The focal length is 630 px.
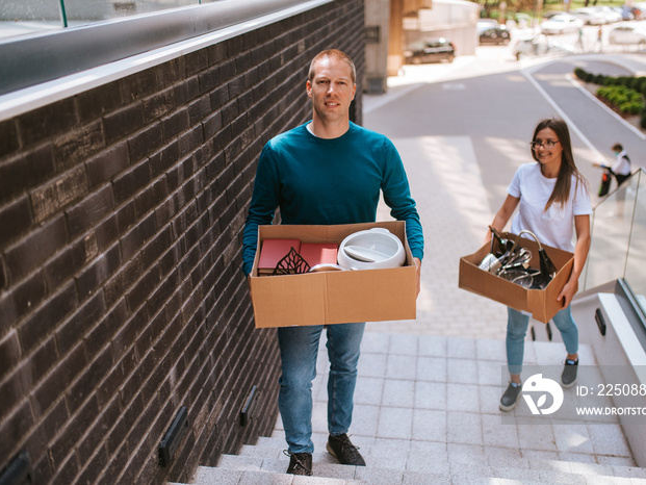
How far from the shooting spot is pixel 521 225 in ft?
13.7

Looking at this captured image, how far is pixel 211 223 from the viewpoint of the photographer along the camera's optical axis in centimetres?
321

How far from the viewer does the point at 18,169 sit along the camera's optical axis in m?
1.59

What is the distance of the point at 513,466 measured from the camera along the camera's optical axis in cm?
390

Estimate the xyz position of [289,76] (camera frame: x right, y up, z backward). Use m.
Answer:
(-0.27, 1.33, -5.07)

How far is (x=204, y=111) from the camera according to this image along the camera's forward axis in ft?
9.97

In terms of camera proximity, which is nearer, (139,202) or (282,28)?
(139,202)

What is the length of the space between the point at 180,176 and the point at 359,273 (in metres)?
0.90

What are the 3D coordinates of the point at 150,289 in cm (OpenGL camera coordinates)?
(-68, -19, -249)

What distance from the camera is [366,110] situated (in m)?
22.3

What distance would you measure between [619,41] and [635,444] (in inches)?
1558

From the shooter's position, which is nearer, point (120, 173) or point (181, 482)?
point (120, 173)

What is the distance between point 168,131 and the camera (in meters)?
2.60

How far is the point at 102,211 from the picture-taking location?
81.6 inches

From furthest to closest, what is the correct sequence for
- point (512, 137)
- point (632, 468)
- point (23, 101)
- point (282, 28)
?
point (512, 137) > point (282, 28) > point (632, 468) > point (23, 101)

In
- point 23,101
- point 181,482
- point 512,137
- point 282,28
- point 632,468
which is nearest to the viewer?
point 23,101

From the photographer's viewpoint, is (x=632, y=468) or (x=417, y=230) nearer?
(x=417, y=230)

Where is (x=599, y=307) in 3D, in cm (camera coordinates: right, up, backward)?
(239, -56, -542)

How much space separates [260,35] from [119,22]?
2.00 metres

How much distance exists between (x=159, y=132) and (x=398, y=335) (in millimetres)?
3788

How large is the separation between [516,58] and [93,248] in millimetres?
35345

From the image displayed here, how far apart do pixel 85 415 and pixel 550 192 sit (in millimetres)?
3075

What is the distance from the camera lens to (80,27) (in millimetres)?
1981
